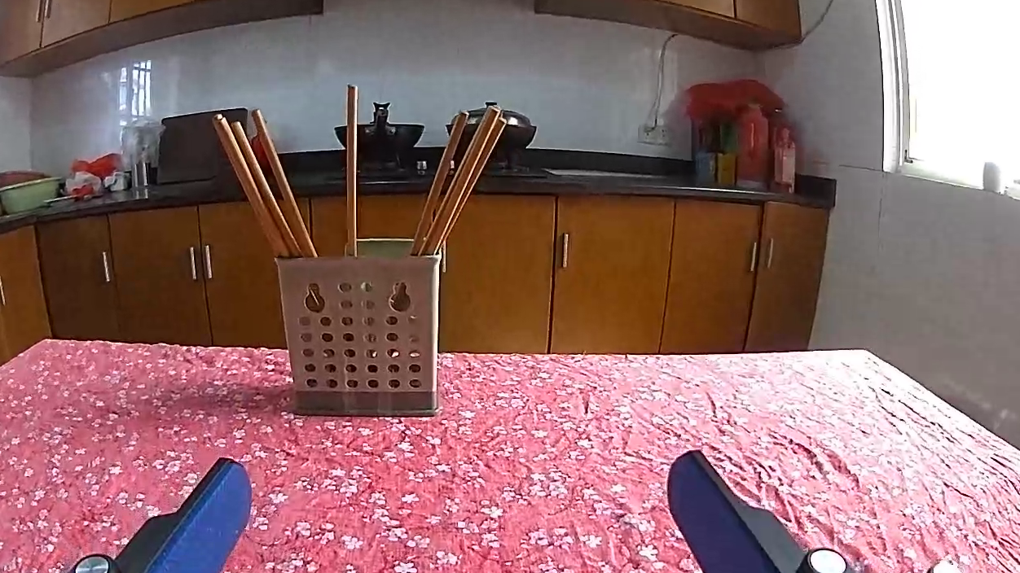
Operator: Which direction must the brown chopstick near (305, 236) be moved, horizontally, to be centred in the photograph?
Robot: Right.
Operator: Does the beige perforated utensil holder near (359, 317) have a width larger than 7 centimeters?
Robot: Yes.
